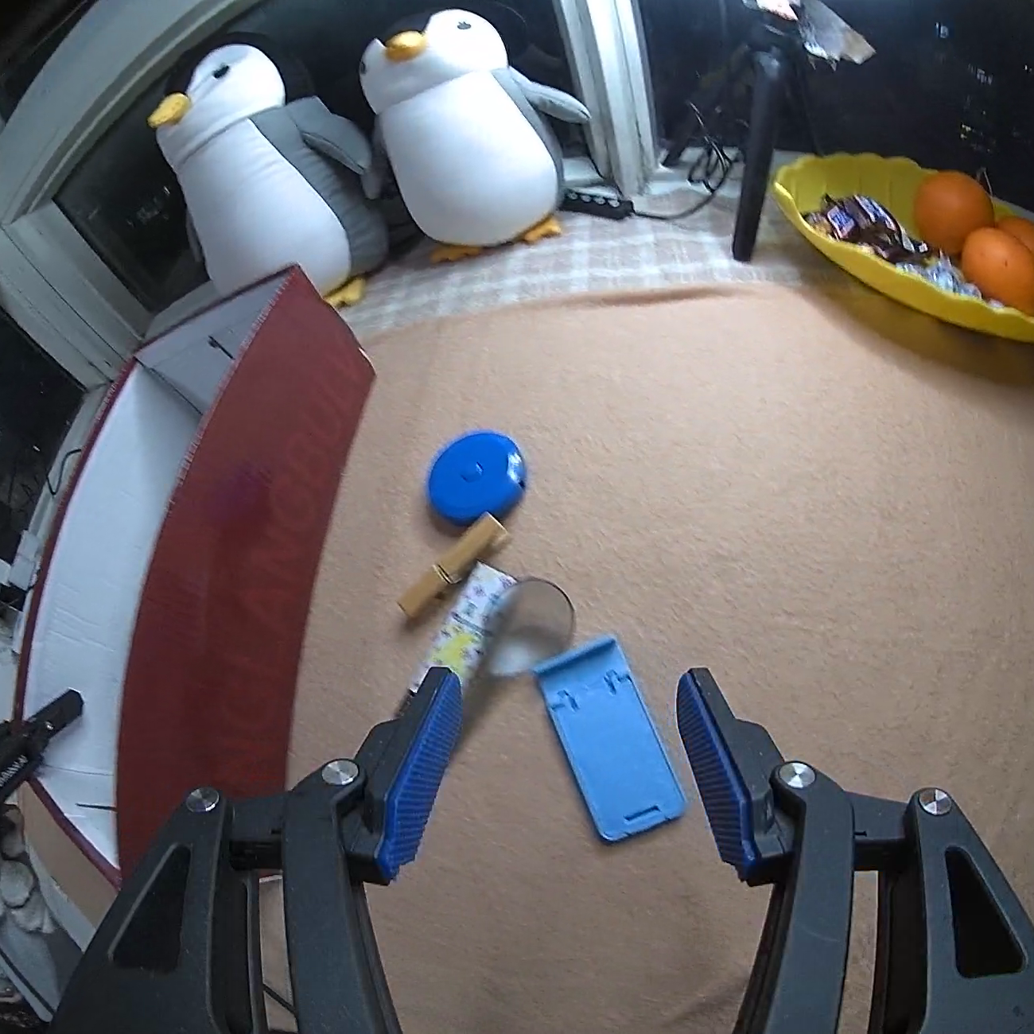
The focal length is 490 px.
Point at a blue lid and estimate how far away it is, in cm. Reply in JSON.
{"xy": [478, 472], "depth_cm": 23.2}
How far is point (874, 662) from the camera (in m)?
0.176
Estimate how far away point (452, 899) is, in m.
0.170
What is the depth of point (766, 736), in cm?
8.8
